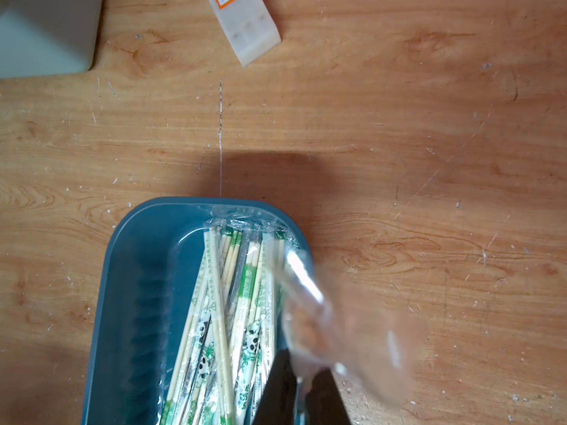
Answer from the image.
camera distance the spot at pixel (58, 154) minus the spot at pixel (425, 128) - 10.3 cm
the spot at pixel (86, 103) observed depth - 32.8 cm
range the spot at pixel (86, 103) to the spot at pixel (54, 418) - 32.6 cm
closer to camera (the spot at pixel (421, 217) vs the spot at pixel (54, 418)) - the spot at pixel (421, 217)
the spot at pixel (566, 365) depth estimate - 18.2 cm
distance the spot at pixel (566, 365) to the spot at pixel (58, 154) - 53.1 cm
